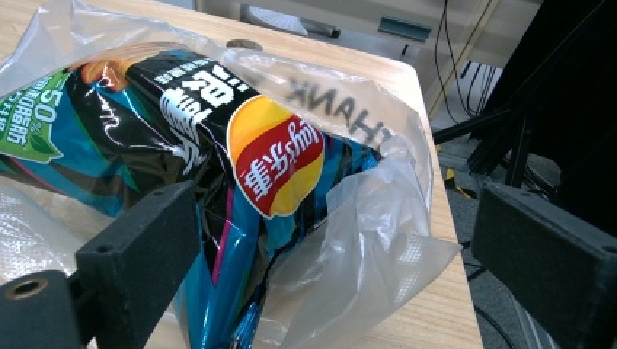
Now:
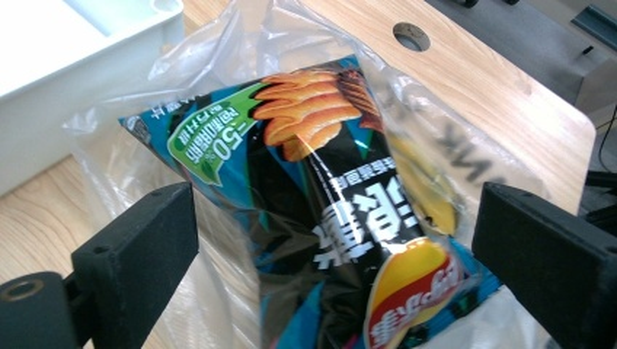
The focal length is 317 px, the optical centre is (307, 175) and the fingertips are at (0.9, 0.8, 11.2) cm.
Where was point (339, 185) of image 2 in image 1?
[165, 79]
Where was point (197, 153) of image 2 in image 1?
[20, 132]
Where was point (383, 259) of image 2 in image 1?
[227, 116]
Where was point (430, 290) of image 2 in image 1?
[289, 139]
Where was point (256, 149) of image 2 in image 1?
[81, 95]
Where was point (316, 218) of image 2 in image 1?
[162, 127]
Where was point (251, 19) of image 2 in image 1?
[62, 34]
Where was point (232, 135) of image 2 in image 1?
[51, 95]
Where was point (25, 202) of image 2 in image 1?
out of view
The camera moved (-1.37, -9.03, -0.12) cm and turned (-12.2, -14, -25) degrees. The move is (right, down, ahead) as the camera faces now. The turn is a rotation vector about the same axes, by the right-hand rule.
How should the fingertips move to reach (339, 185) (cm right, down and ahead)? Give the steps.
Same point in image 1: (165, 79)
Lens distortion: small
Corrected for the turn = (165, 79) rotated by (12.2, 14, 25) degrees = (308, -29)
Shift in y = -29 − 185 = -214 px
Pixels from centre = -29 − 175 = -204 px
Depth = (focal length × move down − pixels from centre × move ahead) ÷ shift = (317 × (-9.03) − (-204) × (-0.12)) ÷ (-214) = (-2862.51 − 24.48) ÷ (-214) = -2886.99 ÷ (-214) = 13.5 cm
Right of the camera = (x − centre x) × depth ÷ focal length = (339 − 307) × 13.5 ÷ 317 = 1.4 cm
Down from the camera = (y − centre y) × depth ÷ focal length = (185 − 175) × 13.5 ÷ 317 = 0.4 cm
From the fingertips = (right, down, depth) − fingertips = (1.4, 0.4, 13.5) − (0.9, 0.8, 11.2) = (0.5, -0.4, 2.3) cm
If I closed now, would that point be between the fingertips? no
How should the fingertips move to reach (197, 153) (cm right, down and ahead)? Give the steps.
Same point in image 1: (20, 132)
Lens distortion: small
Corrected for the turn = (20, 132) rotated by (12.2, 14, 25) degrees = (171, -21)
Shift in y = -21 − 153 = -174 px
Pixels from centre = -21 − 175 = -196 px
Depth = (focal length × move down − pixels from centre × move ahead) ÷ shift = (317 × (-9.03) − (-196) × (-0.12)) ÷ (-174) = (-2862.51 − 23.52) ÷ (-174) = -2886.03 ÷ (-174) = 16.6 cm
Right of the camera = (x − centre x) × depth ÷ focal length = (197 − 307) × 16.6 ÷ 317 = -5.8 cm
Down from the camera = (y − centre y) × depth ÷ focal length = (153 − 175) × 16.6 ÷ 317 = -1.2 cm
From the fingertips = (right, down, depth) − fingertips = (-5.8, -1.2, 16.6) − (0.9, 0.8, 11.2) = (-6.7, -2.0, 5.4) cm
If I closed now, would that point be between the fingertips? no
